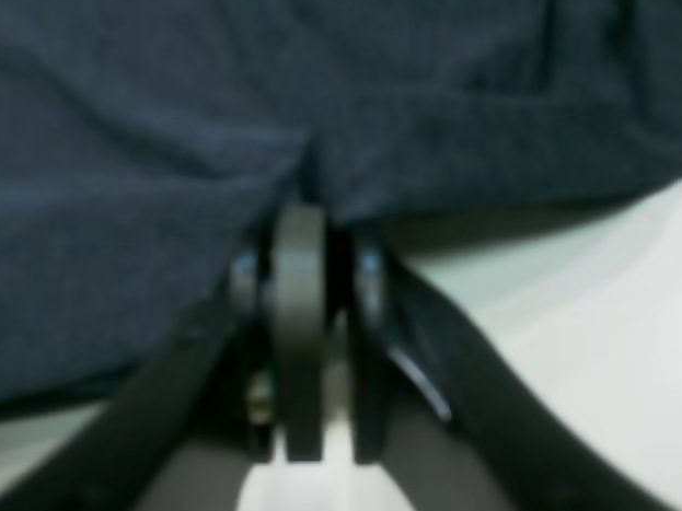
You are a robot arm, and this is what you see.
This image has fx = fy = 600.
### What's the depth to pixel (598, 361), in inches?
5.3 in

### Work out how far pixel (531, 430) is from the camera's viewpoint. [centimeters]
6.6 cm

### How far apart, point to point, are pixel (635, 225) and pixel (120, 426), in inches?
4.8 in

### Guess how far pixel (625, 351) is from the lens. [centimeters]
13.4 cm

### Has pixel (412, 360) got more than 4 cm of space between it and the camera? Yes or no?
yes

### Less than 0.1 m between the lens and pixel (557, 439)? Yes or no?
yes

